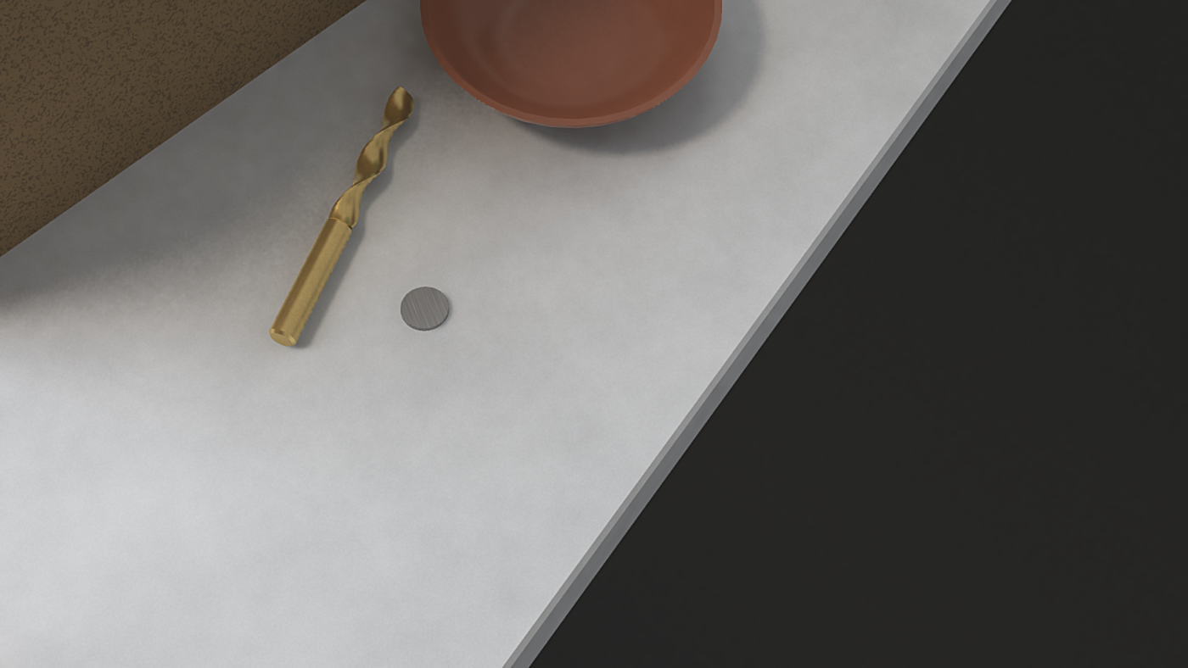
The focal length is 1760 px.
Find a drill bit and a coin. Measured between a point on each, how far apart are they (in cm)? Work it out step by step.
Drill bit: pixel (338, 226), depth ~ 67.1 cm
Coin: pixel (424, 308), depth ~ 66.5 cm
Offset across the image ~ 4.6 cm
Depth offset = 67.1 - 66.5 = 0.6 cm
Distance = sqrt(offset across the image**2 + depth offset**2) = sqrt(4.6**2 + 0.6**2) = 4.6 cm
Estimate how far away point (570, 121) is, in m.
0.68
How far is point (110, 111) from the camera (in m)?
0.66
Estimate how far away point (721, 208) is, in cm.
69.1
